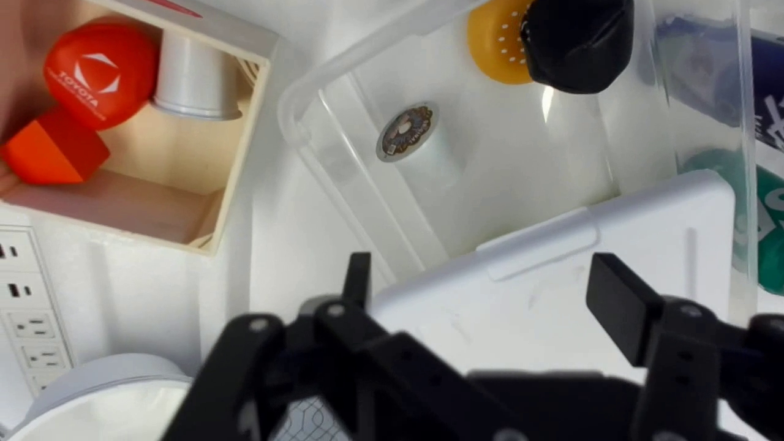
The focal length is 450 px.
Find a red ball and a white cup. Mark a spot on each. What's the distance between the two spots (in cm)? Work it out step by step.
Red ball: at (101, 59), depth ≈ 23.4 cm
White cup: at (197, 69), depth ≈ 24.4 cm
Difference across the image ≈ 4.5 cm
Depth difference = 24.4 − 23.4 = 1.0 cm
Straight-line distance = √(difference across the image² + depth difference²) = √(4.5² + 1.0²) = 4.6 cm
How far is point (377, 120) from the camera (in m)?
0.32
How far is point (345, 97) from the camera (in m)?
0.30
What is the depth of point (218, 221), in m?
0.27
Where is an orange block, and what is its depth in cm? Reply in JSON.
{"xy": [56, 152], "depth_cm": 25.2}
